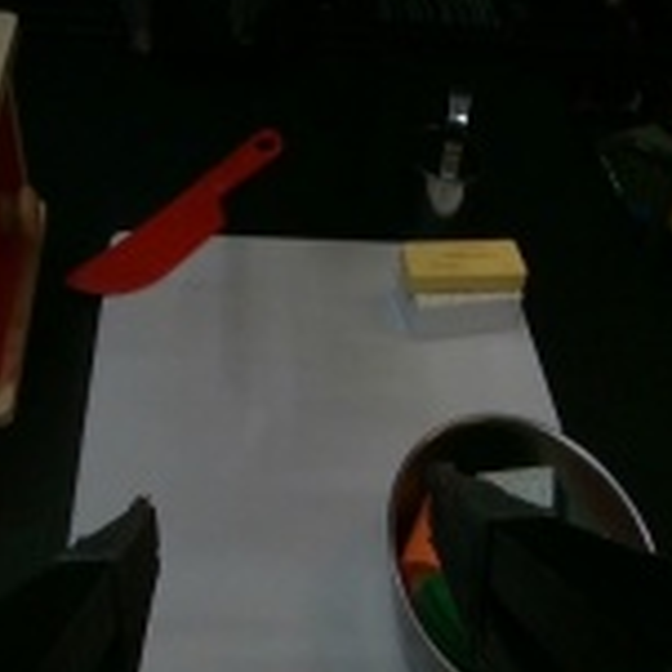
Of point x=295, y=576 and point x=215, y=322, the more remote from the camera is point x=215, y=322.
Comparing point x=15, y=469 and point x=402, y=389, the more distant object is point x=402, y=389.
Checking point x=322, y=60 against the red utensil at pixel x=175, y=224, the one with less depth is the red utensil at pixel x=175, y=224.
The 3D distance between the red utensil at pixel x=175, y=224 and point x=402, y=389 comes to 7.0 inches.
Seen from the camera, point x=131, y=318 lies at a depth of 16.3 inches.
From the look of it, point x=117, y=442 is 14.1 inches from the camera.
